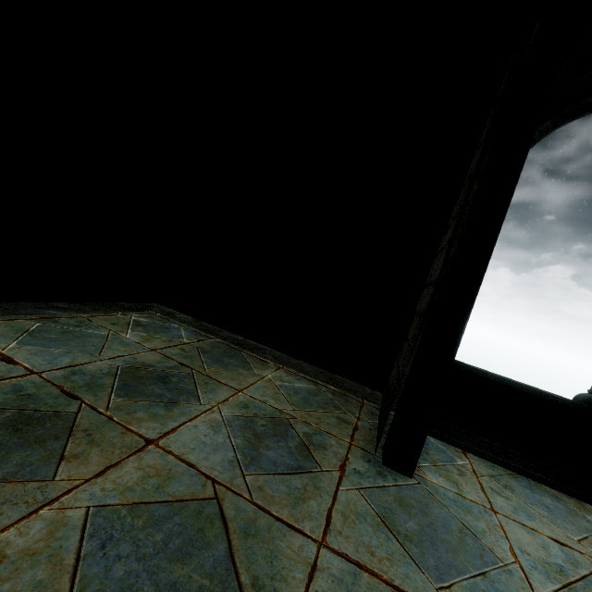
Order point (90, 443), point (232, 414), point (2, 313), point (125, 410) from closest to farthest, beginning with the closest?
point (90, 443), point (125, 410), point (232, 414), point (2, 313)

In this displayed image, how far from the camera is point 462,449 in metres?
3.38

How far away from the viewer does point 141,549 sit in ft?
4.26

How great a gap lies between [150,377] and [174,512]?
154 cm

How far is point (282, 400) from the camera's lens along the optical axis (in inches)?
127

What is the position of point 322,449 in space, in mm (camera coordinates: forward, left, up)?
(2518, -224, -1302)

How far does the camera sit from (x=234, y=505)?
168cm

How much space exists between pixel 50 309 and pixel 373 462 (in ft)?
13.1

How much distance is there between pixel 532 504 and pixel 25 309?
18.2 feet

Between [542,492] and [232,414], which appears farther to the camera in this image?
[542,492]

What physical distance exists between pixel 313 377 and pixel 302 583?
8.94 feet

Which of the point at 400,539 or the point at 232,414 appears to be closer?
the point at 400,539

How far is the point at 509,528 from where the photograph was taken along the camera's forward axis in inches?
87.9

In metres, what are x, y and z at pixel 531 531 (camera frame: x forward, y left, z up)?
(2.28, -1.82, -1.82)

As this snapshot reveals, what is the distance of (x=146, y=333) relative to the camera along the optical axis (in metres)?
3.96

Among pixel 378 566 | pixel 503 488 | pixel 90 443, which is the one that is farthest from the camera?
pixel 503 488

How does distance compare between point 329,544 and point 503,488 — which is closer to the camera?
point 329,544

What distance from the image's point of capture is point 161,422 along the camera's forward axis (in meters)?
2.21

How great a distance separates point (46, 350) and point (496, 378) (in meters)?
4.67

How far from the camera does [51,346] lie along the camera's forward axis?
9.28ft

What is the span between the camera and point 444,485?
2.55m

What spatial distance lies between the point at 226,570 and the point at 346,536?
0.73 meters

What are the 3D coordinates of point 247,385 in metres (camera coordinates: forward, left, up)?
(3.32, 0.55, -1.00)
